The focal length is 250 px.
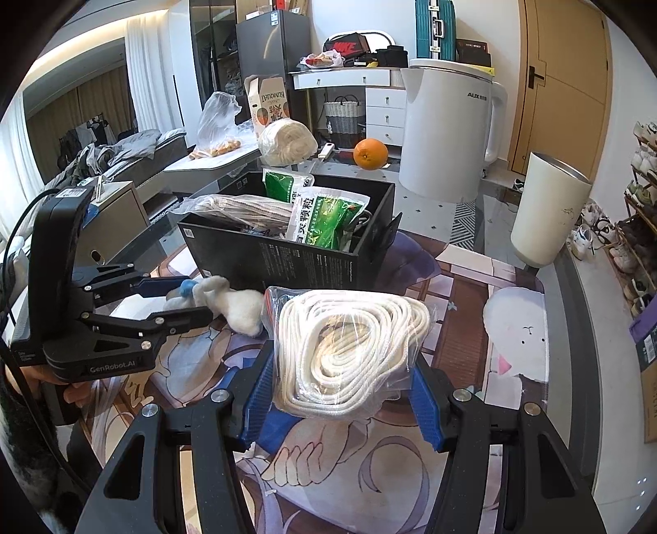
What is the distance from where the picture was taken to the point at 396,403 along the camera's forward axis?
0.156m

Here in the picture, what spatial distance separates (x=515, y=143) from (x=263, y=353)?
248.4cm

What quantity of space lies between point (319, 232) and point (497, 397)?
0.614 ft

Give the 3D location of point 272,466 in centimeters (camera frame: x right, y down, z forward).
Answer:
(-4.4, 11.6, 12.6)

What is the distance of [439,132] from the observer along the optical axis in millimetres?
292

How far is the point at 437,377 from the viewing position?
3.49 inches

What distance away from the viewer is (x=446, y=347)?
0.604ft

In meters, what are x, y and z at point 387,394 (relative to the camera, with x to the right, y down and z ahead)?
(0.021, 0.049, 0.104)

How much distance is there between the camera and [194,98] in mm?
2017

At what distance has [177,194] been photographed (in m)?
1.106

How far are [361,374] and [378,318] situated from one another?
0.089 feet

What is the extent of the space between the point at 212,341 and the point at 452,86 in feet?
1.340

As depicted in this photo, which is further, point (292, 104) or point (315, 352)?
point (292, 104)

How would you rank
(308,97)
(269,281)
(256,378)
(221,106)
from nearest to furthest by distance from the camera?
(256,378)
(269,281)
(221,106)
(308,97)

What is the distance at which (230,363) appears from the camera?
18.0cm

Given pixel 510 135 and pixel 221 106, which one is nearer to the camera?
pixel 221 106

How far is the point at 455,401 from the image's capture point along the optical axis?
0.072 m

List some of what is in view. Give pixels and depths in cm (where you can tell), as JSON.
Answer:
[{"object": "bagged rope", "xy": [349, 345]}, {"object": "mat", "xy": [464, 341], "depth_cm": 18.6}]
